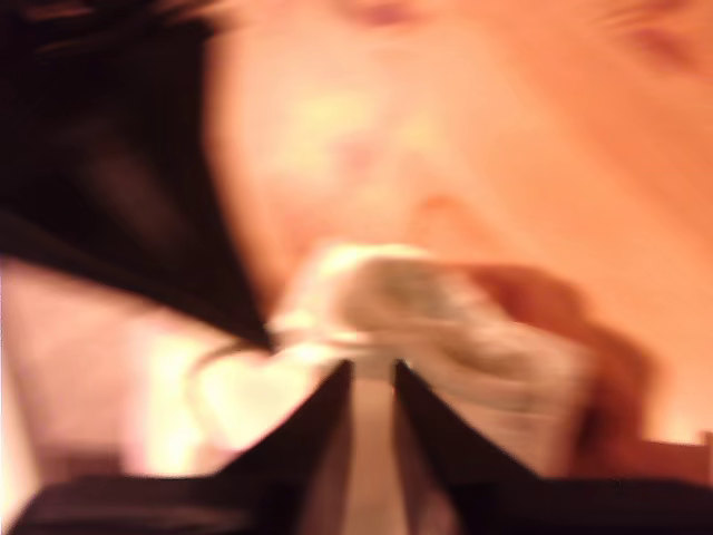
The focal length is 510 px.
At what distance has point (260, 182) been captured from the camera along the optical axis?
273 mm

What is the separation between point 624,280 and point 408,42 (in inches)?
6.26

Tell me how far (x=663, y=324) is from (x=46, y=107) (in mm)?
202

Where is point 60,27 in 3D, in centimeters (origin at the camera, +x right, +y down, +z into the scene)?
(-5.2, -4.2, 8.8)

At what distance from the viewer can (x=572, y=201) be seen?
0.214 metres

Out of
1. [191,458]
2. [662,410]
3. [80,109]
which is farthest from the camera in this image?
[191,458]

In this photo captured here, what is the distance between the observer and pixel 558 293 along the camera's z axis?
8.11 inches

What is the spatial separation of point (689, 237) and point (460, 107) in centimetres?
11.3

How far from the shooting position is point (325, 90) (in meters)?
0.273

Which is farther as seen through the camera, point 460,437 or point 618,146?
point 618,146

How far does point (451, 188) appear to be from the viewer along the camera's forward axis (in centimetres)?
23.4

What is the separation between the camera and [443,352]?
21.3 cm

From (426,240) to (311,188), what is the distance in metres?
0.068

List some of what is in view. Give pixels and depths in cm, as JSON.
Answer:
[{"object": "towel", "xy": [412, 302], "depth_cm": 22.2}]

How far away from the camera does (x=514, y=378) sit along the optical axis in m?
0.204

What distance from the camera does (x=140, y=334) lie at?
10.68 inches

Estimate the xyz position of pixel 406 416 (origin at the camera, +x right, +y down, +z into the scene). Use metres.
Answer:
(0.009, 0.030, 0.102)
